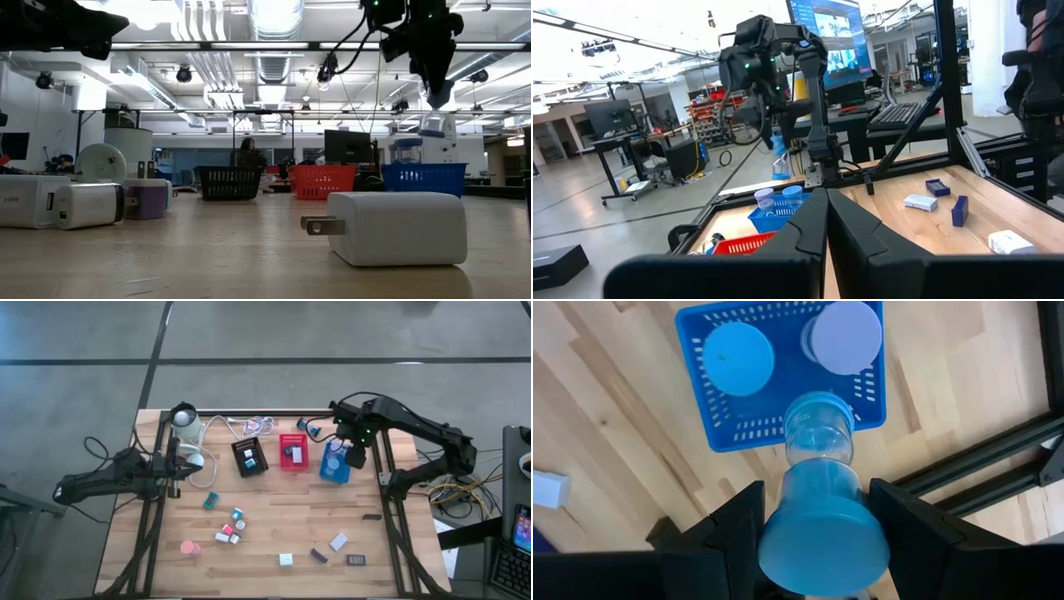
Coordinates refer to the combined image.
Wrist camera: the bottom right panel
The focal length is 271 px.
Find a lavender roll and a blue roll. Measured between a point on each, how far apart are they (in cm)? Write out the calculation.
Lavender roll: at (847, 334), depth ≈ 18.7 cm
Blue roll: at (738, 357), depth ≈ 19.0 cm
Offset in the image plane ≈ 7.7 cm
Depth offset = 19.0 - 18.7 = 0.3 cm
Distance = √(offset in the image plane² + depth offset²) = √(7.7² + 0.3²) = 7.7 cm
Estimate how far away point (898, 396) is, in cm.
28.5
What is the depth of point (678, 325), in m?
0.20
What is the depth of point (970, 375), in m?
0.28
